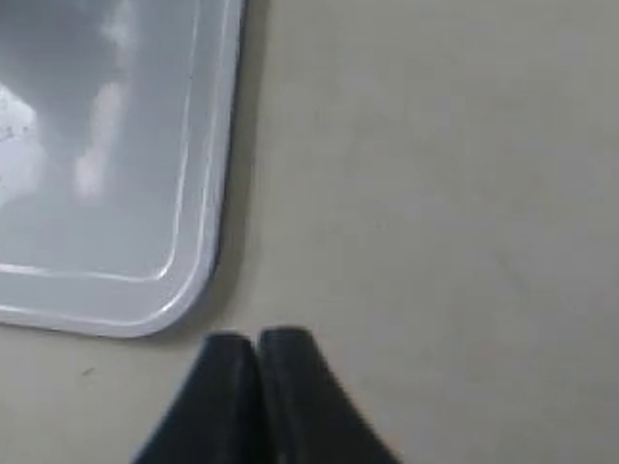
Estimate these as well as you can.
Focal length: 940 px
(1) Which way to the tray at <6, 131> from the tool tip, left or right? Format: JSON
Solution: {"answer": "left"}
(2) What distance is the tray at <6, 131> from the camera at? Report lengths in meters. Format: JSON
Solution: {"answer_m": 0.352}
